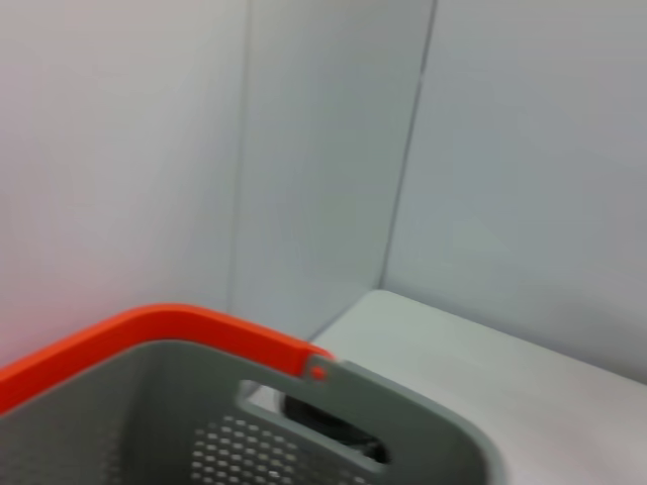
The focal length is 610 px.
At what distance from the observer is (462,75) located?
0.78 metres

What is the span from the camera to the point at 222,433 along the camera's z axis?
1.445 ft

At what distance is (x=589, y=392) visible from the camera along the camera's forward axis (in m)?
0.74

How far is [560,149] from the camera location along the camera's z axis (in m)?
0.76

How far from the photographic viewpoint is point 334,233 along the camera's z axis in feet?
2.38

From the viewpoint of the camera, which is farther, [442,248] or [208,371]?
[442,248]

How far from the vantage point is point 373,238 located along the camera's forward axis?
2.758 ft

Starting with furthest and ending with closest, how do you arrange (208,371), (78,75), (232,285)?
1. (232,285)
2. (208,371)
3. (78,75)

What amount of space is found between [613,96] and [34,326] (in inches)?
25.55

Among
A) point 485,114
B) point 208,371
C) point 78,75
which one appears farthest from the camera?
point 485,114

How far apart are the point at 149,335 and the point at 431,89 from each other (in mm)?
535

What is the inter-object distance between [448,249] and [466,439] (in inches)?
21.16

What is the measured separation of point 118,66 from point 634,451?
2.033ft

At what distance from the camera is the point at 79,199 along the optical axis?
0.38 meters

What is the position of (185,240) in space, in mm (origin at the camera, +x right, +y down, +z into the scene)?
(-104, -4, 486)

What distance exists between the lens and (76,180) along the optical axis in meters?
0.38

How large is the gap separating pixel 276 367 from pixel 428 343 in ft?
1.37

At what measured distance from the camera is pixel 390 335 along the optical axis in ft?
2.59

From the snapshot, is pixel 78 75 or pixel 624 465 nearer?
pixel 78 75

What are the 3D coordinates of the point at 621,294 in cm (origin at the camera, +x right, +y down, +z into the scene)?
(38.1, 6.0, 78.0)

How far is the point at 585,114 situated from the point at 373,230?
29.2 cm

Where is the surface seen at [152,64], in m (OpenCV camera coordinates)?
(-0.106, -0.118, 0.400)
